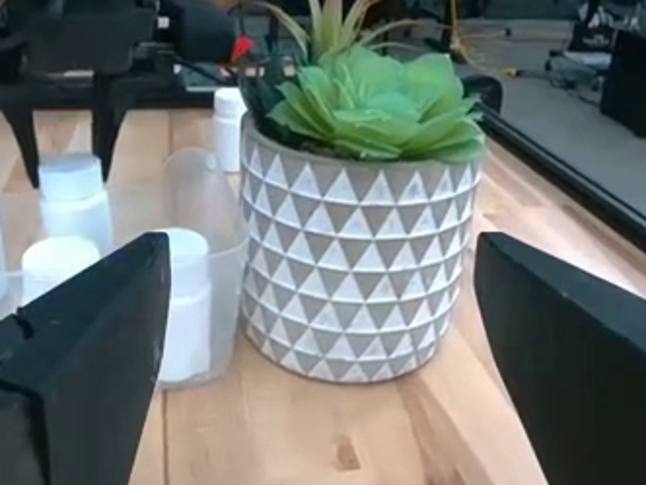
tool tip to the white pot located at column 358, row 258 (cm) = 20.2
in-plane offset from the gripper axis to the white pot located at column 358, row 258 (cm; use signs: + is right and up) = [2.8, -9.7]
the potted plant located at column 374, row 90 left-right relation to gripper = right
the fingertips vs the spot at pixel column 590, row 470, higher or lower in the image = higher
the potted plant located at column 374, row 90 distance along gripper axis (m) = 0.209
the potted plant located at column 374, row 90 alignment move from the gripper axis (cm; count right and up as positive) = [3.6, -2.3]
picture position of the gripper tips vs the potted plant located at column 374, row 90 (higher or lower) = lower
